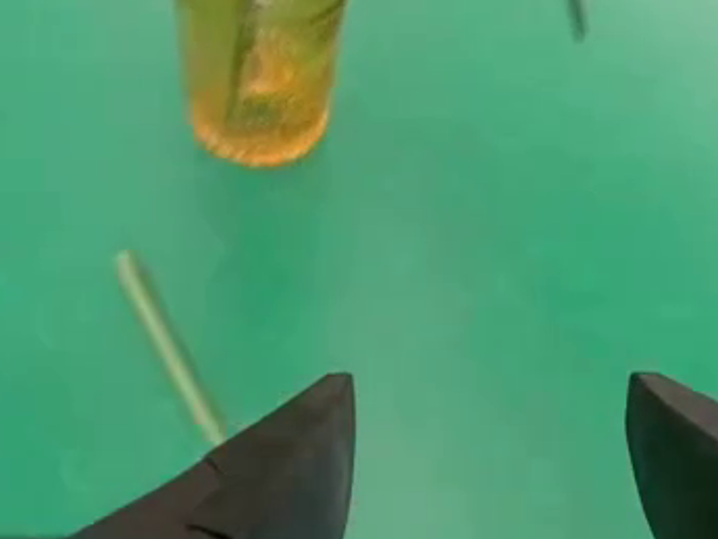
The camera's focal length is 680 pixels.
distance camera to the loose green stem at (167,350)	0.262 m
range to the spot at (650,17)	0.411 m
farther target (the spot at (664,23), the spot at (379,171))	the spot at (664,23)
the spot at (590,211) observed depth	0.324 m
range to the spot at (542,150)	0.340 m
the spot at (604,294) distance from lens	0.300 m
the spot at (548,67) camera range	0.373 m
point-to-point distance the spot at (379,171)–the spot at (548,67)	0.129 m
